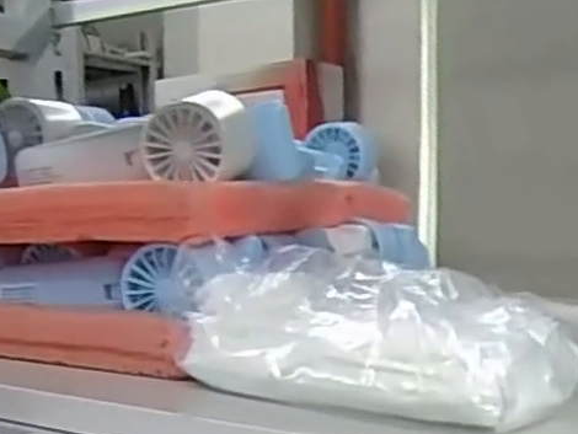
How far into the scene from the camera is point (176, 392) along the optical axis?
41.6 cm

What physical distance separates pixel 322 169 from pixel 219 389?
1.102 ft

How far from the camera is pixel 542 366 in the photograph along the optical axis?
0.377 m

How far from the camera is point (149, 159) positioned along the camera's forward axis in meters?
0.501

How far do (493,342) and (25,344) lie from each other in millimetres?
278

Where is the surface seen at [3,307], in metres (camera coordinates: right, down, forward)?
(-0.178, 0.056, 0.516)

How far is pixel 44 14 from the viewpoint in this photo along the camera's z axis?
1.021m

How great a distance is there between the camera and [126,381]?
44.6 cm

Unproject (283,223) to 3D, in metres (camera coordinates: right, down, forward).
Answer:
(-0.004, 0.004, 0.569)

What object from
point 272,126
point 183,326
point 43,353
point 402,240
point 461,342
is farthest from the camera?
point 402,240

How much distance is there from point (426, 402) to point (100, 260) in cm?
24.5

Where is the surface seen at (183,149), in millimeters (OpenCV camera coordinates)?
(-61, -39, 492)

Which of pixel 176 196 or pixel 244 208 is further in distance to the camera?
pixel 244 208

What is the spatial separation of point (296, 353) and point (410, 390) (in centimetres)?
6.2

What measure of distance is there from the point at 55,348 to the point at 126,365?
5.9 cm

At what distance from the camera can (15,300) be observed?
20.17 inches

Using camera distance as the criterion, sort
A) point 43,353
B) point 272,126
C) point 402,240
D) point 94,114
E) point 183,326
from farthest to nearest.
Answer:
point 402,240
point 94,114
point 272,126
point 43,353
point 183,326

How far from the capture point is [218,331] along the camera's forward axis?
1.358 feet

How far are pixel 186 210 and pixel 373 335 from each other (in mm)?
118

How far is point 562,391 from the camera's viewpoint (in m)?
0.384

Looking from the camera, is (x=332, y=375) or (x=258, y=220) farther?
(x=258, y=220)

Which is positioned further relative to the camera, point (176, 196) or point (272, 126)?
point (272, 126)

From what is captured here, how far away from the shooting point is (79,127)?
0.601m
